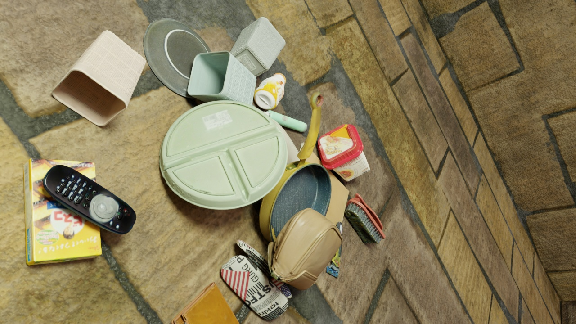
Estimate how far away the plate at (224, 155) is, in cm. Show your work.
Edge pixels: (159, 153), (288, 153)
Physical span across the view ≈ 23.1 cm
Span in the image = 288 − 159 = 129 px
Focal length ≈ 410 px
Depth = focal length × physical span / span in the image = 410 × 23.1 / 129 = 73.4 cm
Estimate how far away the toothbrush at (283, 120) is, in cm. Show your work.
Edge pixels: (263, 112), (307, 128)
Physical span across the view ≈ 11.2 cm
Span in the image = √((307 − 263)² + (128 − 112)²) = 47 px
Depth = focal length × physical span / span in the image = 410 × 11.2 / 47 = 97.7 cm
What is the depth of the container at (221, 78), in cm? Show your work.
Edge pixels: (189, 79), (256, 79)
Physical span across the view ≈ 13.7 cm
Span in the image = 256 − 189 = 67 px
Depth = focal length × physical span / span in the image = 410 × 13.7 / 67 = 83.8 cm
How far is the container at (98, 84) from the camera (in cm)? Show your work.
Edge pixels: (130, 47), (77, 113)
Physical span across the view ≈ 13.4 cm
Span in the image = √((130 − 77)² + (113 − 47)²) = 85 px
Depth = focal length × physical span / span in the image = 410 × 13.4 / 85 = 64.6 cm
